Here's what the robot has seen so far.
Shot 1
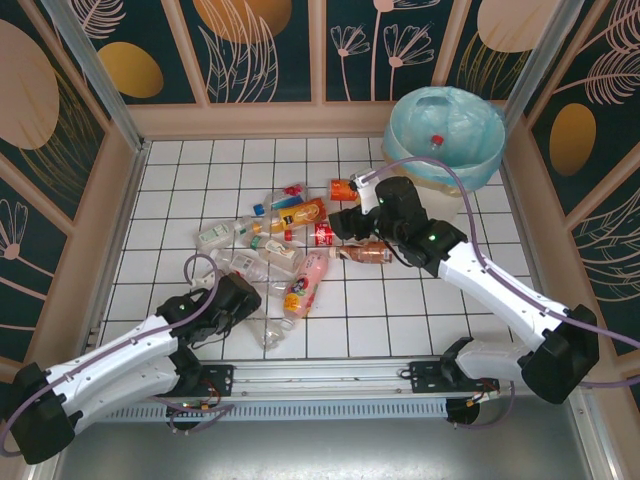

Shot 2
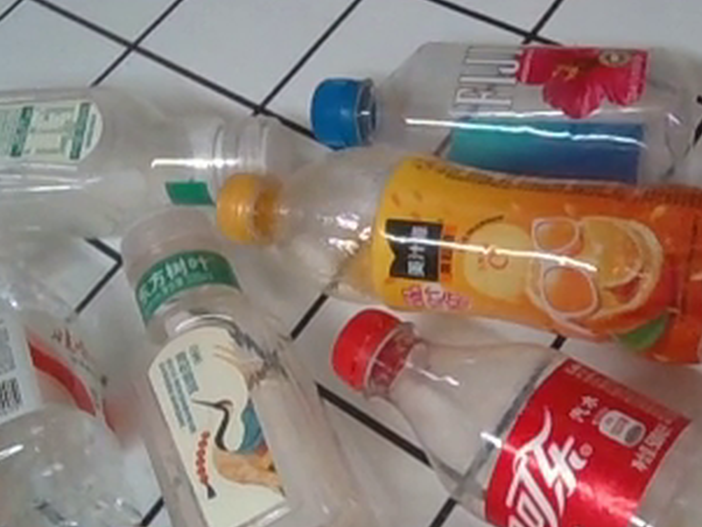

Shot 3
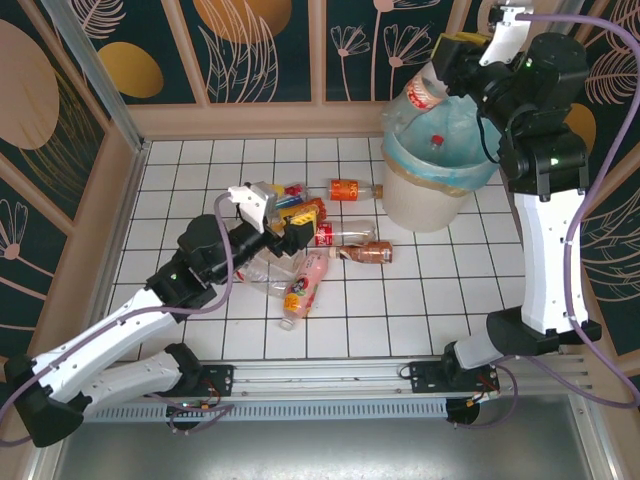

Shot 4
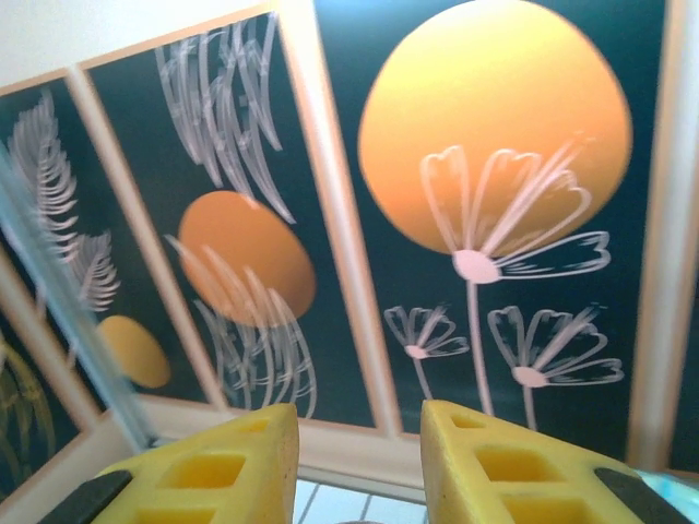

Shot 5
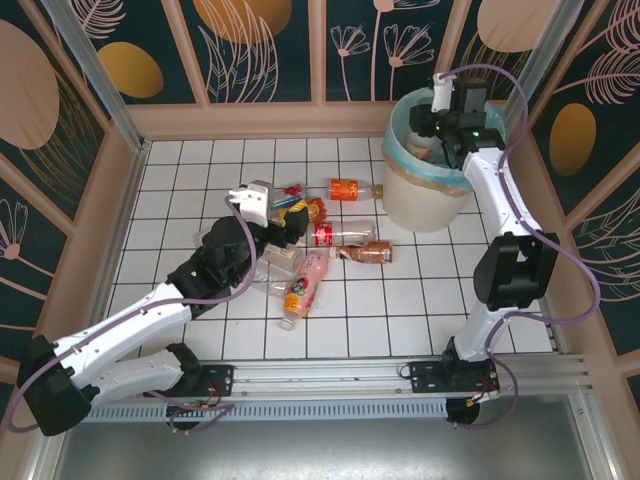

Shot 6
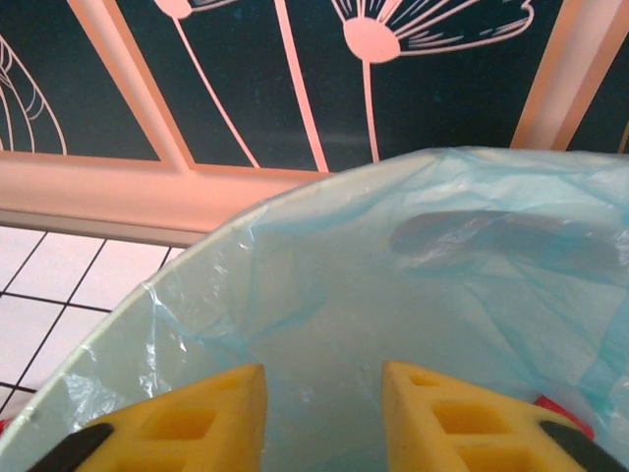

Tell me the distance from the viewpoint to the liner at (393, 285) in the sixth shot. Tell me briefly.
168 millimeters from the camera.
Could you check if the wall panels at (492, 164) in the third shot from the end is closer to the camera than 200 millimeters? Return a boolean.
false
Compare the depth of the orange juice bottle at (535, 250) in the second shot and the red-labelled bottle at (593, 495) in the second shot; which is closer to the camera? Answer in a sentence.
The red-labelled bottle is nearer the lens.
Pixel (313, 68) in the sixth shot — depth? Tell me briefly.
Close to 302 millimeters.
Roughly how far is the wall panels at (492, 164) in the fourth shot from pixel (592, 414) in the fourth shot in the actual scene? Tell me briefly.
Approximately 352 millimeters.
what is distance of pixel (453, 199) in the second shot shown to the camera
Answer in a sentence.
I'd say 336 millimeters.
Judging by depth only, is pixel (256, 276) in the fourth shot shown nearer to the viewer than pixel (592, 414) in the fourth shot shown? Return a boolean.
false
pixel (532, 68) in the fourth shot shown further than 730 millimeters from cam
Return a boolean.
false
